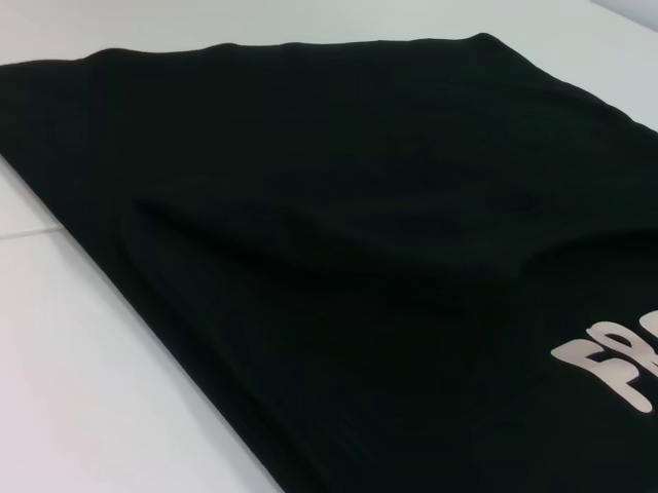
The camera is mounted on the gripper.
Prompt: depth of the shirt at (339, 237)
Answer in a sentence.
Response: As far as I can tell, the shirt at (339, 237) is 31.8 centimeters from the camera.

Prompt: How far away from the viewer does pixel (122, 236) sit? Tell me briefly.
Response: Looking through the camera, pixel (122, 236) is about 30.3 centimeters away.

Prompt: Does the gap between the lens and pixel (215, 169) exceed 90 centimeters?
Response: No

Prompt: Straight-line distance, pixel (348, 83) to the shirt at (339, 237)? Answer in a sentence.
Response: In the real scene, pixel (348, 83) and the shirt at (339, 237) are separated by 23.2 centimeters, point to point.

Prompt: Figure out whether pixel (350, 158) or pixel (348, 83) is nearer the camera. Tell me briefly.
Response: Depth-wise, of pixel (348, 83) and pixel (350, 158), the nearer is pixel (350, 158).

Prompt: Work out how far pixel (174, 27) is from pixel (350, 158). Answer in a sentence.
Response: The real-world distance between pixel (174, 27) and pixel (350, 158) is approximately 23.0 centimeters.

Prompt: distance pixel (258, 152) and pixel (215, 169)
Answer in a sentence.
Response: The actual distance between pixel (258, 152) and pixel (215, 169) is close to 3.8 centimeters.

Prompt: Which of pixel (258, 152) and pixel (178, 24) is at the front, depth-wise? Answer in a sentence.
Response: Of pixel (258, 152) and pixel (178, 24), nearest the camera position is pixel (258, 152).

